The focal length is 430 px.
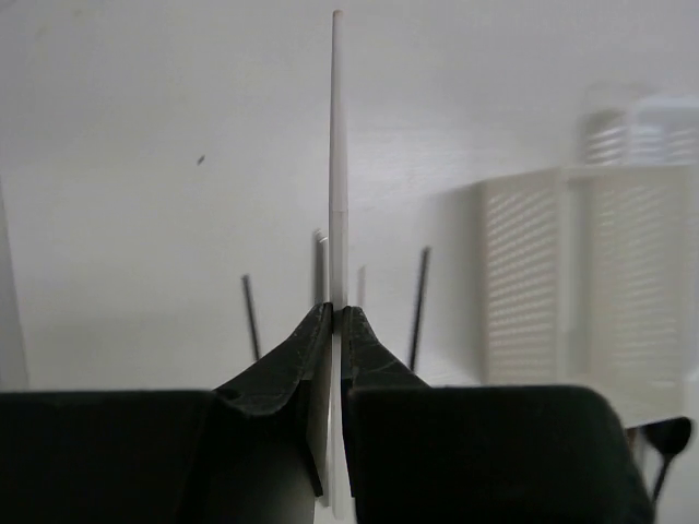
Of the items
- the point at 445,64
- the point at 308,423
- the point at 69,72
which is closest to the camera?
the point at 308,423

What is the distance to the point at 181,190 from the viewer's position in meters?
0.322

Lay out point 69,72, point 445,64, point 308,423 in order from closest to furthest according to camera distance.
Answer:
point 308,423, point 69,72, point 445,64

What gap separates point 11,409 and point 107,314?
32.6cm

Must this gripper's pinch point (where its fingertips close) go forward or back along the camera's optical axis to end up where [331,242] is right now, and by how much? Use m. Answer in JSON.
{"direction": "forward", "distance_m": 0.204}

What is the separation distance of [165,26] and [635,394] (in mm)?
491

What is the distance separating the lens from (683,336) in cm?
34.3

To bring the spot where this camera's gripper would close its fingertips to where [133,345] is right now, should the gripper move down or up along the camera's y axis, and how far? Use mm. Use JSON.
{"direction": "down", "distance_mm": 43}

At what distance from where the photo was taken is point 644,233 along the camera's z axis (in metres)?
0.360

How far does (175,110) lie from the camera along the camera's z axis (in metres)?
0.316

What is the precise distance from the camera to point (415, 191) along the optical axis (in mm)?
368

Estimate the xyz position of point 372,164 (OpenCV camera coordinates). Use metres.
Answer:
(0.017, -0.087, 0.357)

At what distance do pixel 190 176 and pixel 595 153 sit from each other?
1.214 feet

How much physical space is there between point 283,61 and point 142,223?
0.164 metres

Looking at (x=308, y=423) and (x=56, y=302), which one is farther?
(x=56, y=302)

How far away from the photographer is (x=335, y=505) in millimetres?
379

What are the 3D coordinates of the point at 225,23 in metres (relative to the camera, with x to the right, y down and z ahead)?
(-0.096, -0.184, 0.318)

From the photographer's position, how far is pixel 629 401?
0.376 m

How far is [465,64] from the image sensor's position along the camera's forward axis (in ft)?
1.207

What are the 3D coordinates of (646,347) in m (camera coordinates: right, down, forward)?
(0.260, 0.070, 0.374)

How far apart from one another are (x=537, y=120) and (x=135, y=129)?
340 mm

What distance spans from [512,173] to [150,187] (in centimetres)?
30.7

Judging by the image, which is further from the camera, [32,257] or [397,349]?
[397,349]

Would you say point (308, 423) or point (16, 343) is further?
point (16, 343)

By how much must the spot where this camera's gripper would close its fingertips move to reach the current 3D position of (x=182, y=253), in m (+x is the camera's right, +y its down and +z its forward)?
(-0.124, -0.027, 0.178)

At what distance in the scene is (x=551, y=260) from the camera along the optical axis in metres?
0.305

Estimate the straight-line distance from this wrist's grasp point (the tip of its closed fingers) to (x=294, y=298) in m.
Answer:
0.207
